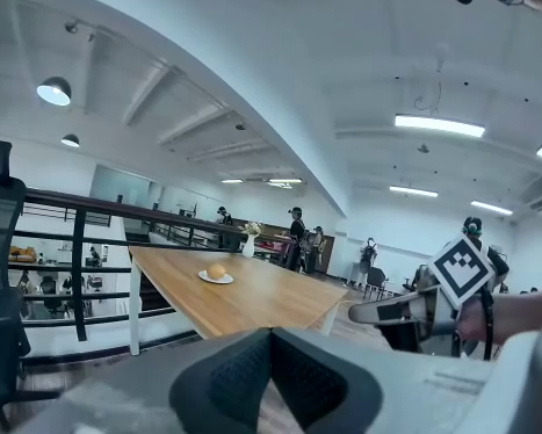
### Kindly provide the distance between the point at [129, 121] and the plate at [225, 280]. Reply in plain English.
The straight-line distance between the point at [129, 121] and the plate at [225, 280] is 6.40 meters.

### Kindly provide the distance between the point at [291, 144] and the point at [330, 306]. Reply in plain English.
The straight-line distance between the point at [291, 144] and the point at [330, 306] is 2.02 meters.

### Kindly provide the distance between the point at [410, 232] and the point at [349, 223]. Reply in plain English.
The straight-line distance between the point at [410, 232] and the point at [349, 223] is 1.85 meters.

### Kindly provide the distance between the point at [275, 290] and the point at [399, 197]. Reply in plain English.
The straight-line distance between the point at [275, 290] and the point at [399, 197] is 5.68 meters.

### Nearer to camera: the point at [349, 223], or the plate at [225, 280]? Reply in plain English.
Looking at the point at [349, 223] and the plate at [225, 280], the camera sits closer to the plate at [225, 280].

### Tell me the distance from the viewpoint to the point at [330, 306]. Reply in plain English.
The distance between the camera and the point at [330, 306] comes out to 0.69 meters.

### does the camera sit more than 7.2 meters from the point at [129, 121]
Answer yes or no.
no

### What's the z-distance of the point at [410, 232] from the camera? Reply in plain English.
Seen from the camera, the point at [410, 232] lies at a depth of 4.41 meters.

